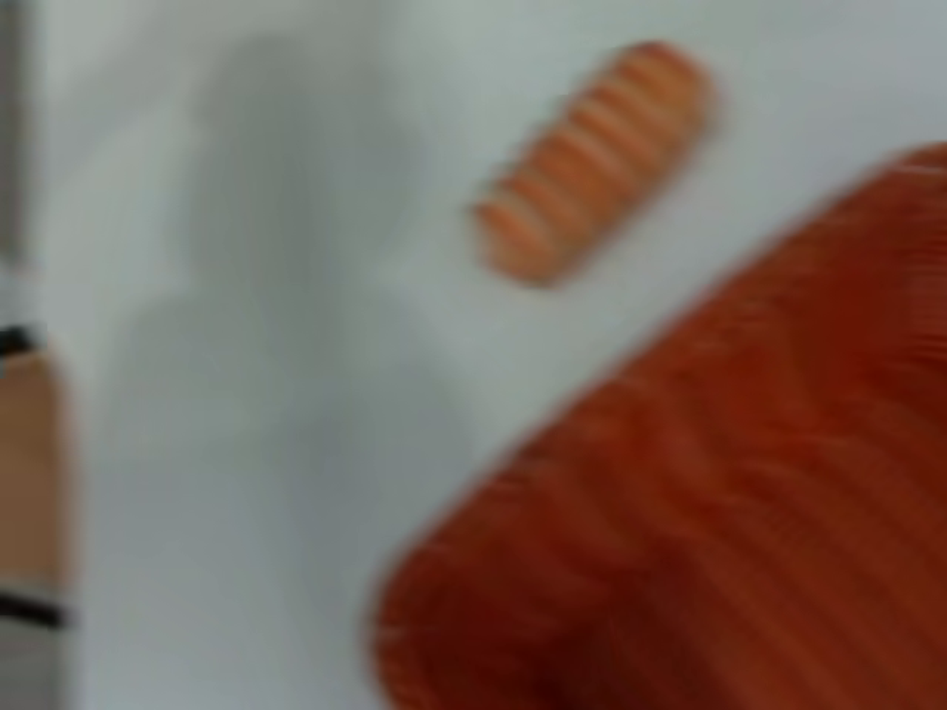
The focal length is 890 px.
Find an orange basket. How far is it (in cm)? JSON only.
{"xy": [710, 505], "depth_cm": 36.8}
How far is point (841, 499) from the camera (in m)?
0.362
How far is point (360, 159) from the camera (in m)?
0.496
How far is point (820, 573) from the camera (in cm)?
35.2
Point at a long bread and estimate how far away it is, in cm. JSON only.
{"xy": [592, 161], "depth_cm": 42.0}
